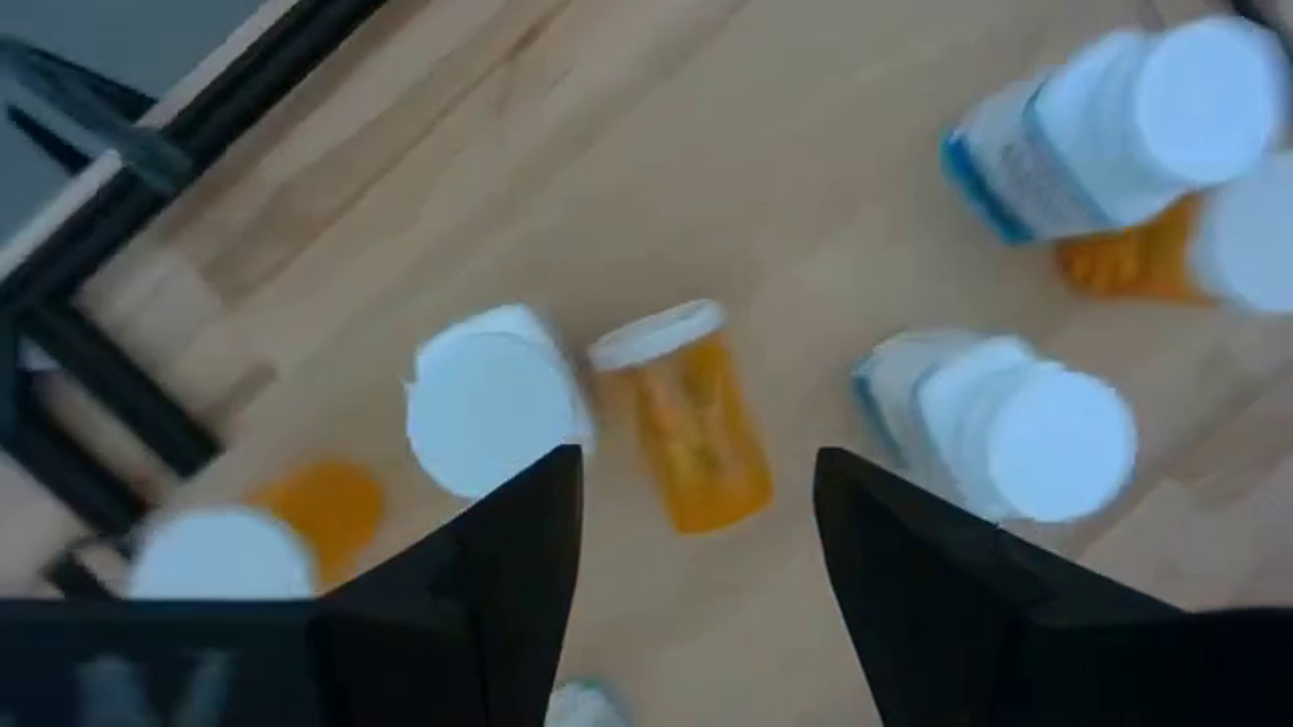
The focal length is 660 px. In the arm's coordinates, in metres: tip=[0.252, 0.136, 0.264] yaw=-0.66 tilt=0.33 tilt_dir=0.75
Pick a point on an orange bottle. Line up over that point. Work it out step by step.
Orange bottle: pixel (661, 354)
Where the gripper would land: (669, 424)
Gap right in the image ≈ -0.003 m
Gap up in the image ≈ 0.022 m
Image right, in the arm's axes = (cos(yaw), sin(yaw)) = (cos(-0.66), sin(-0.66)) = (0.790, -0.613)
Image up, in the arm's axes = (-sin(yaw), cos(yaw)) = (0.613, 0.790)
Move = gap right × image right + gap up × image up = -0.003 × (0.790, -0.613) + 0.022 × (0.613, 0.790) = (0.011, 0.019) m
New position = tip + move = (0.252, 0.136) + (0.011, 0.019) = (0.263, 0.155) m
Length of the move = √(0.011² + 0.019²) = 0.022 m
Already lined up (within 0.02 m)? 0.022 ≥ 0.02, so no
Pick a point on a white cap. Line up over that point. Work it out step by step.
White cap: pixel (227, 554)
Where the gripper would land: (669, 424)
Gap right in the image ≈ -0.116 m
Gap up in the image ≈ -0.030 m
Image right, in the arm's axes = (cos(yaw), sin(yaw)) = (cos(-0.66), sin(-0.66)) = (0.790, -0.613)
Image up, in the arm's axes = (-sin(yaw), cos(yaw)) = (0.613, 0.790)
Move = gap right × image right + gap up × image up = -0.116 × (0.790, -0.613) + (-0.030) × (0.613, 0.790) = (-0.110, 0.047) m
New position = tip + move = (0.252, 0.136) + (-0.110, 0.047) = (0.142, 0.183) m
Length of the move = √((-0.110)² + 0.047²) = 0.120 m
Already lined up (within 0.02 m)? 0.120 ≥ 0.02, so no
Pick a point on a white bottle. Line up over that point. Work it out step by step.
White bottle: pixel (1138, 124)
Where the gripper would land: (669, 424)
Gap right in the image ≈ 0.110 m
Gap up in the image ≈ 0.077 m
Image right, in the arm's axes = (cos(yaw), sin(yaw)) = (cos(-0.66), sin(-0.66)) = (0.790, -0.613)
Image up, in the arm's axes = (-sin(yaw), cos(yaw)) = (0.613, 0.790)
Move = gap right × image right + gap up × image up = 0.110 × (0.790, -0.613) + 0.077 × (0.613, 0.790) = (0.134, -0.007) m
New position = tip + move = (0.252, 0.136) + (0.134, -0.007) = (0.386, 0.129) m
Length of the move = √(0.134² + (-0.007)²) = 0.134 m
Already lined up (within 0.02 m)? 0.134 ≥ 0.02, so no
